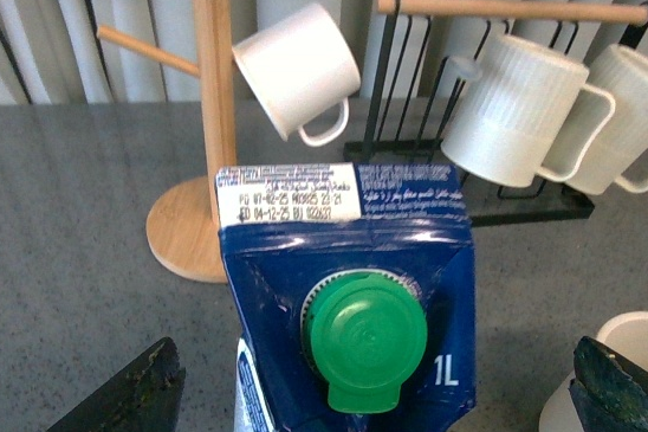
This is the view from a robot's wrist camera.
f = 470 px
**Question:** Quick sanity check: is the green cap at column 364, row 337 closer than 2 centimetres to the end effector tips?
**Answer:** yes

